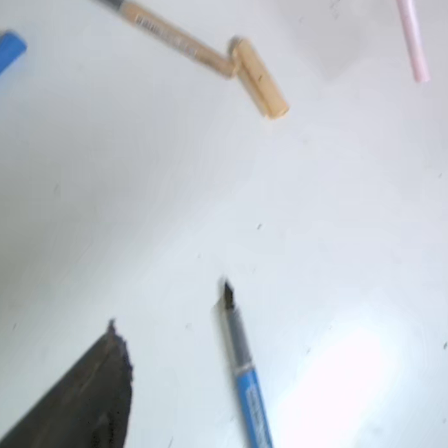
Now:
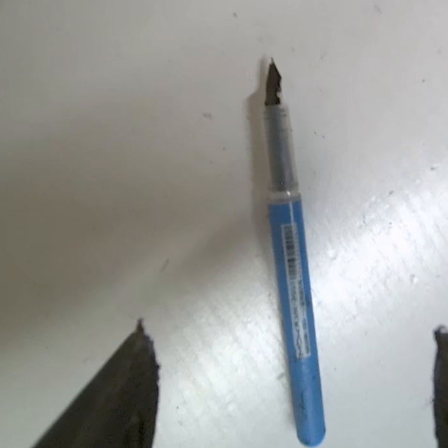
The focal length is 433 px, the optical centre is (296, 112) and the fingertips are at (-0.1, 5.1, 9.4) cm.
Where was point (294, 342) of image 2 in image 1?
out of view
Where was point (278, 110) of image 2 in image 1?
[234, 311]
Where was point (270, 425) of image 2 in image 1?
out of view
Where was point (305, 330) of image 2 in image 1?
out of view
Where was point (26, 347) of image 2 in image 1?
out of view
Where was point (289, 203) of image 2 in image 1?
[248, 373]
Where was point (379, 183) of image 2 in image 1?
[298, 346]
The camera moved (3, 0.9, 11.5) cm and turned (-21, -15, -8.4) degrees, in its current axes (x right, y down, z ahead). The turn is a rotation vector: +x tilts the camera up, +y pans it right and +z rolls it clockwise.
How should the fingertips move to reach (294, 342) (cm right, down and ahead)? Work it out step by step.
In image 1: out of view, so can't triangulate
Estimated depth ≈ 14.6 cm
Right of the camera ≈ -0.1 cm
Down from the camera ≈ 7.3 cm
Offset = (right, down, depth) - fingertips = (-0.1, 7.3, 14.6) - (-0.1, 5.1, 9.4) = (0.0, 2.2, 5.2) cm
Between the fingers? no
